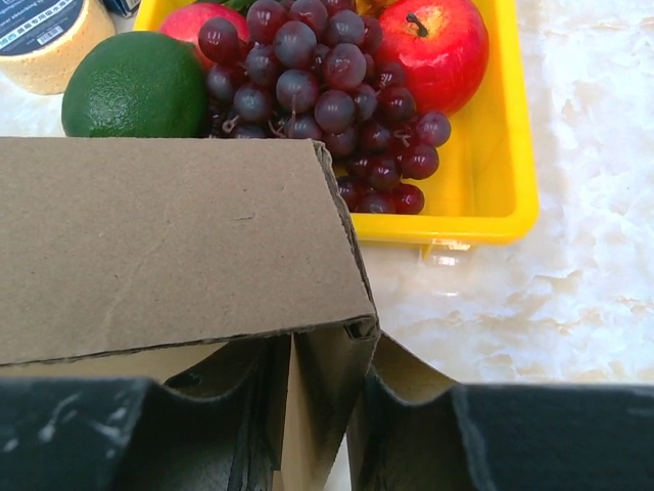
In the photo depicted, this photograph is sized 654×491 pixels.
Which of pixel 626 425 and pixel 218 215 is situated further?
pixel 218 215

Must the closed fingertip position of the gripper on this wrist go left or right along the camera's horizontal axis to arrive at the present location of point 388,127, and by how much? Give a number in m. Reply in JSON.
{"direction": "right", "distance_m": 0.038}

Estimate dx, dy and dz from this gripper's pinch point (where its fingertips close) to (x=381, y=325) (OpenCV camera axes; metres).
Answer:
(0.037, 0.027, 0.097)

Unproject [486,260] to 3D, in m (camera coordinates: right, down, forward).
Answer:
(0.102, 0.007, 0.254)

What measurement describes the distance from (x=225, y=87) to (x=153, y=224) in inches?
5.85

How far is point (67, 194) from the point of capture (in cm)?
8.7

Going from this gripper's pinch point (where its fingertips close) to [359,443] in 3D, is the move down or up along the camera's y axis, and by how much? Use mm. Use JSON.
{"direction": "down", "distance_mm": 25}

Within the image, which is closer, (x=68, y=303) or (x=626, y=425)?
(x=626, y=425)

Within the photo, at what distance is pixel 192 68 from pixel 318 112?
7.1cm

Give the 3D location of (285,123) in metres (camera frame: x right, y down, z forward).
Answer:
(-0.021, -0.065, 0.207)

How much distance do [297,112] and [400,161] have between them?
0.209 ft

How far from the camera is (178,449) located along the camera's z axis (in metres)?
0.04

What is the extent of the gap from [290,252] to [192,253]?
20 millimetres

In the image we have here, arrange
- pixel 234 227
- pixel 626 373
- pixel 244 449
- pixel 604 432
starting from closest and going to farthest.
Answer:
1. pixel 604 432
2. pixel 244 449
3. pixel 234 227
4. pixel 626 373

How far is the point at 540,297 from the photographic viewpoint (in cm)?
24.3

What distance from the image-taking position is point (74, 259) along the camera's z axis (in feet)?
0.25

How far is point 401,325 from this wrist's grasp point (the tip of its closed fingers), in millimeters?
111

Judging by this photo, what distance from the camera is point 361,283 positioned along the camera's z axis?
80 millimetres

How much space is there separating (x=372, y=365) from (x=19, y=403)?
0.06 metres

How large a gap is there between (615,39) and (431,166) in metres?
0.22

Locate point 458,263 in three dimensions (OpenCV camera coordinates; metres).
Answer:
(0.084, 0.009, 0.255)

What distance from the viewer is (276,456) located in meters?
0.10

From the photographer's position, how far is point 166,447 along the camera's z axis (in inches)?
1.52

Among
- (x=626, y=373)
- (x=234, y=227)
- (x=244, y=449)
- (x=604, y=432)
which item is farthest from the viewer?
(x=626, y=373)

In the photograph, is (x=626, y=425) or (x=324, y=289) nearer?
(x=626, y=425)

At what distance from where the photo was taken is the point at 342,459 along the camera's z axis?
0.22 metres

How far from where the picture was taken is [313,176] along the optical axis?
0.10 metres
